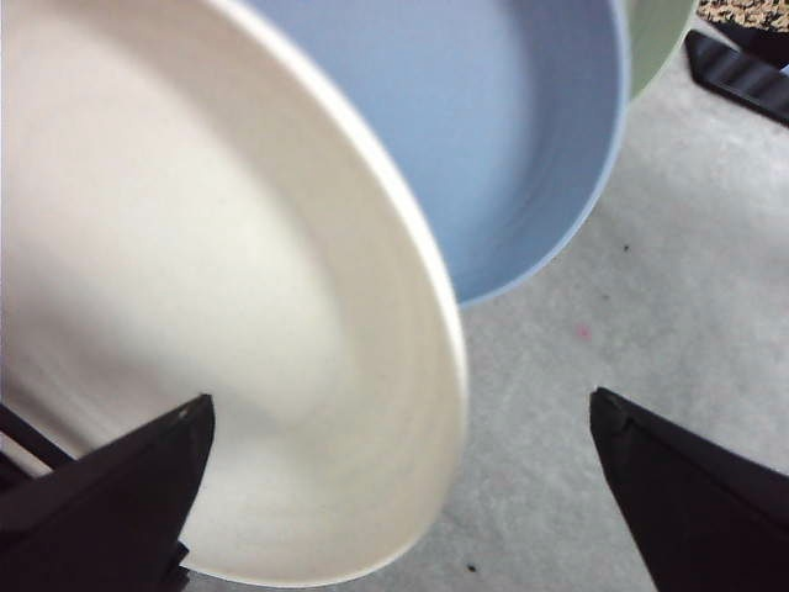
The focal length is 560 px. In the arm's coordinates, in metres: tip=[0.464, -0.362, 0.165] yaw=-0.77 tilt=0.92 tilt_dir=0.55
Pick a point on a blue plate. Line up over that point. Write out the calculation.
Blue plate: pixel (493, 137)
Going straight down, the gripper lands at: (387, 425)
Gap right in the image ≈ 0.046 m
Gap up in the image ≈ 0.124 m
Image right, in the arm's axes = (cos(yaw), sin(yaw)) = (cos(-0.77), sin(-0.77)) = (0.718, -0.696)
Image up, in the arm's axes = (-sin(yaw), cos(yaw)) = (0.696, 0.718)
Move = gap right × image right + gap up × image up = 0.046 × (0.718, -0.696) + 0.124 × (0.696, 0.718) = (0.119, 0.057) m
New position = tip + move = (0.464, -0.362) + (0.119, 0.057) = (0.583, -0.305) m
Distance to move = √(0.119² + 0.057²) = 0.132 m
Lined up already (within 0.02 m)? 0.132 ≥ 0.02, so no
